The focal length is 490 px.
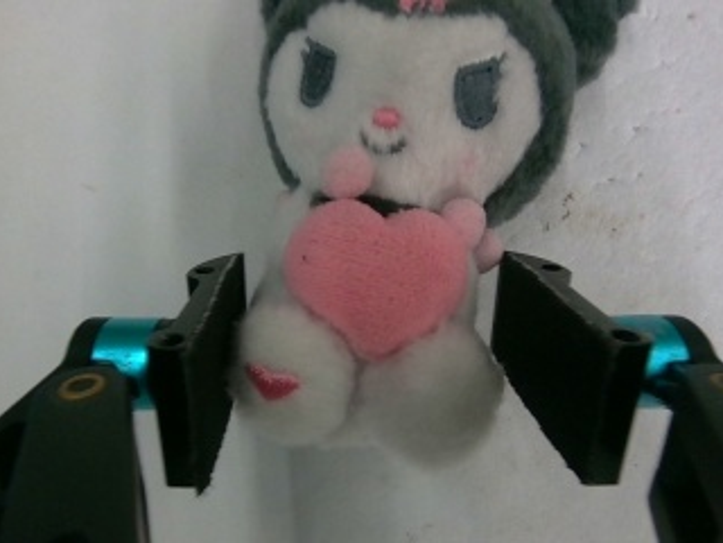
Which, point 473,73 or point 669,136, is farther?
point 669,136

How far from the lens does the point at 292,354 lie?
0.067m

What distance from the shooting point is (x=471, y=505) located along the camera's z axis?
12.2 centimetres

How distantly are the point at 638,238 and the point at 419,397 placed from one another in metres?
0.094

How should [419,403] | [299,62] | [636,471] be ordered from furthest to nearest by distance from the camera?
[636,471], [299,62], [419,403]

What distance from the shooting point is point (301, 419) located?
0.067 m

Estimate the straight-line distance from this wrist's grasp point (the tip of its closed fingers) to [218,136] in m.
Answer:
0.065

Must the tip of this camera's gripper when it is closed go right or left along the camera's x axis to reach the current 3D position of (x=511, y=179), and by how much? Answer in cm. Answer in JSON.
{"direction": "right", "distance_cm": 2.9}

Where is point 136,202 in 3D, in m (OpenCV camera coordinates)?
(-0.064, -0.020, 0.134)

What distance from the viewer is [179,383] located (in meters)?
0.062

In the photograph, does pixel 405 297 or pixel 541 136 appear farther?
pixel 541 136

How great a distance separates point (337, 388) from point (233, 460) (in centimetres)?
7.1

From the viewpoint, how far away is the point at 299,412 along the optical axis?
6.7cm

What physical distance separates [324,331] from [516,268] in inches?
1.63

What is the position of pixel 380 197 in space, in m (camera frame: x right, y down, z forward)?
(0.003, -0.013, 0.087)

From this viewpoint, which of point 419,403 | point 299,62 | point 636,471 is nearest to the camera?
point 419,403

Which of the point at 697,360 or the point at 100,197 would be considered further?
the point at 100,197

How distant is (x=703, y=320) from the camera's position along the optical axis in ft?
0.420

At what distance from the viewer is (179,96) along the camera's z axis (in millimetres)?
139

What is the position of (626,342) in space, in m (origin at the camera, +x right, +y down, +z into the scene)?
(0.034, 0.009, 0.067)

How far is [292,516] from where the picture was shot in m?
0.121

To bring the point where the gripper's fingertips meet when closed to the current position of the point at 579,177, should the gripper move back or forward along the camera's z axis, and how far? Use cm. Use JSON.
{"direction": "forward", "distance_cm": 2.1}

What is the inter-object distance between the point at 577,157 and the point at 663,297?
0.041 meters

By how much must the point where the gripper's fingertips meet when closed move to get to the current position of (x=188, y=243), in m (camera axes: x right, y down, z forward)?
(-0.047, -0.014, 0.020)

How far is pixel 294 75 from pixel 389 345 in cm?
5.2

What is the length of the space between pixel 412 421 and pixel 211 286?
0.038 meters

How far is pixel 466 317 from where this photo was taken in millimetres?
72
